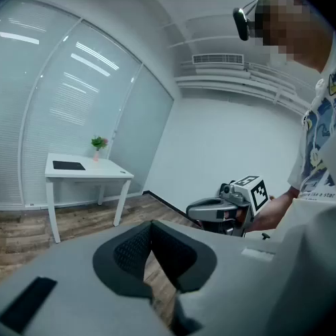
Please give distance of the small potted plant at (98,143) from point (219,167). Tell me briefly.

They're about 2.04 m apart.

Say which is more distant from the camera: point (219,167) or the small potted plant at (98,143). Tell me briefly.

Looks like point (219,167).

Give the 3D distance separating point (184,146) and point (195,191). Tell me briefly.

0.96 m or so.

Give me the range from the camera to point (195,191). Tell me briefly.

Somewhere near 2.04 m.

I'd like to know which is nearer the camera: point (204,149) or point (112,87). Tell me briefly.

Going with point (112,87).

